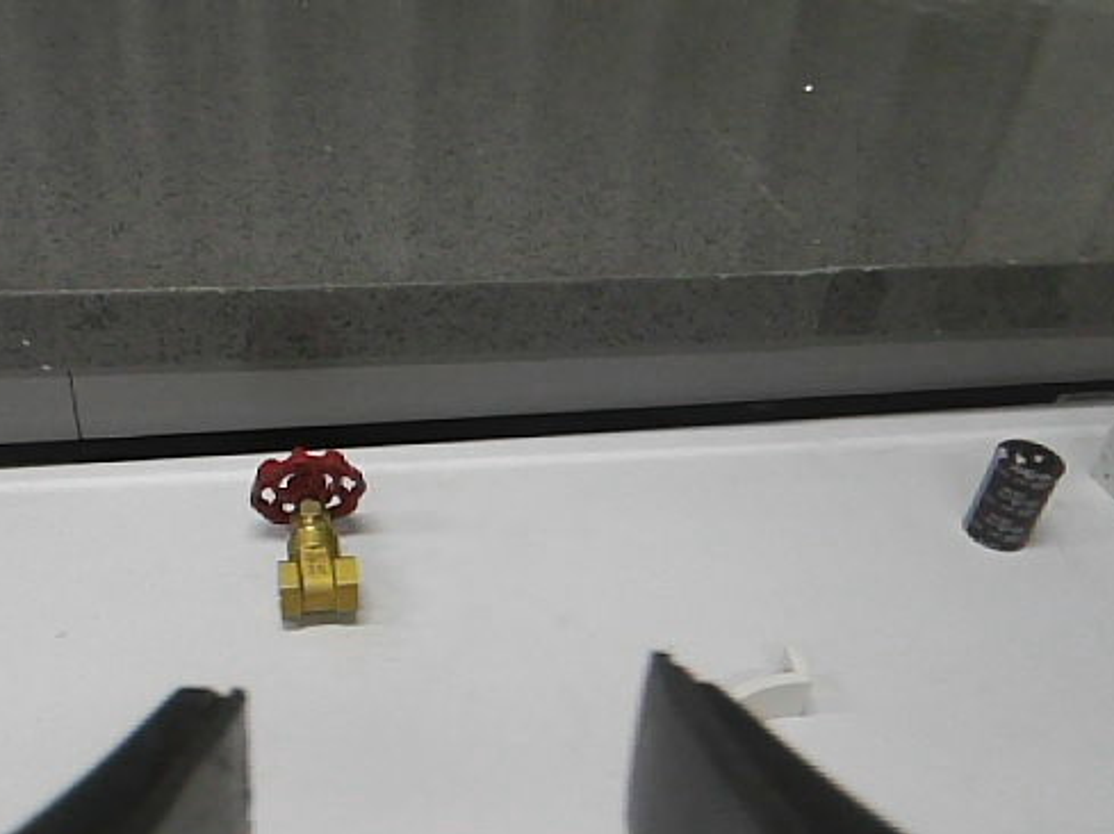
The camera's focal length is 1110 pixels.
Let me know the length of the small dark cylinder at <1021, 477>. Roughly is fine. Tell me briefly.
The overall length of the small dark cylinder at <1021, 477> works out to 5 cm.
